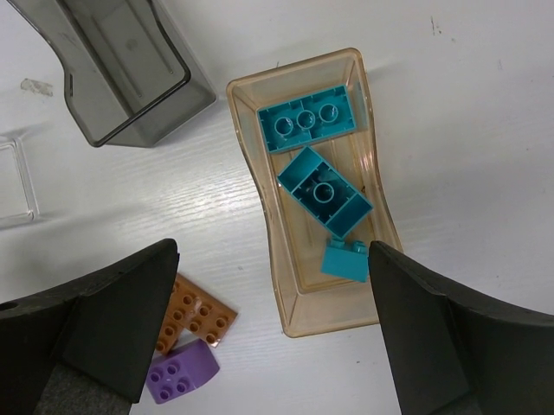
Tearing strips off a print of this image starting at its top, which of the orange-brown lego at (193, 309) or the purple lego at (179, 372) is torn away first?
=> the orange-brown lego
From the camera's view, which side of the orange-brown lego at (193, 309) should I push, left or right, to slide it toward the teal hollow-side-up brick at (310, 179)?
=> left
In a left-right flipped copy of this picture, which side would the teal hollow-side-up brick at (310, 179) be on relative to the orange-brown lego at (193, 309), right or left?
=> left
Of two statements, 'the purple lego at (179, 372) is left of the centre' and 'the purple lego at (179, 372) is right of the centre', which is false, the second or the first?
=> the second
